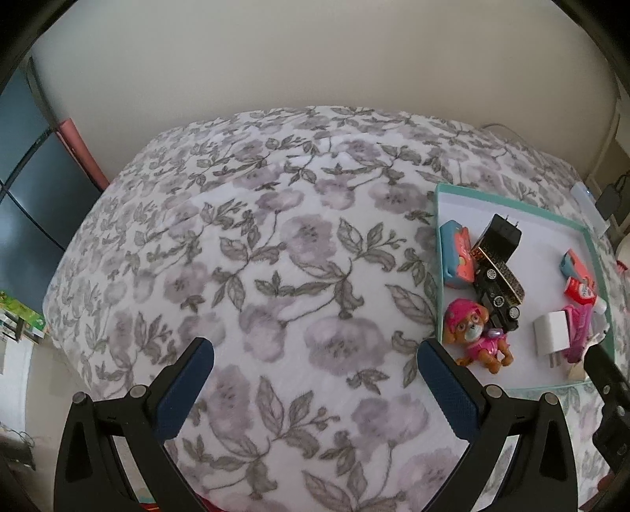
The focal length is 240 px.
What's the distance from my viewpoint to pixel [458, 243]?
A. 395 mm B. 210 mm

B

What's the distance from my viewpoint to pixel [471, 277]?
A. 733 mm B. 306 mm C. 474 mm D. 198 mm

D

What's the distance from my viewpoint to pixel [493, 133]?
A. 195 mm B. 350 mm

B

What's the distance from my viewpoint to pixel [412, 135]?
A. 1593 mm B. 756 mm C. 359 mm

C

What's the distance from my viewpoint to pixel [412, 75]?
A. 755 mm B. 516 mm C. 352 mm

C

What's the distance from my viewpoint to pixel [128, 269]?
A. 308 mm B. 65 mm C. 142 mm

A

